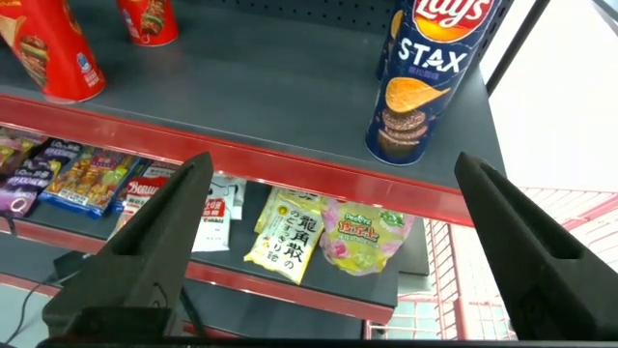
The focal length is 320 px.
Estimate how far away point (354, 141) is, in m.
0.35
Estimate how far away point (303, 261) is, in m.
0.68
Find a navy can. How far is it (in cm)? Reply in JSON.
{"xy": [442, 27], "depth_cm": 22.4}
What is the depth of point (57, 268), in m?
1.03
